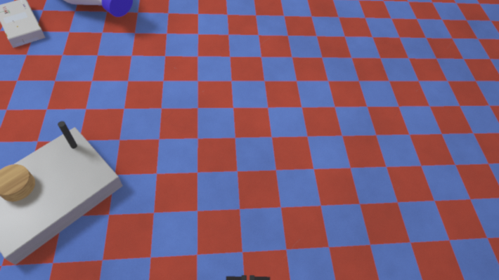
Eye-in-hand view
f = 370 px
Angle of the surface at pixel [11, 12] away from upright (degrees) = 90
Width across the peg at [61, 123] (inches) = 0.2
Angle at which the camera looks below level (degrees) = 58
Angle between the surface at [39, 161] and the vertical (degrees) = 90
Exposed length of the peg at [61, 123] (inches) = 1.3
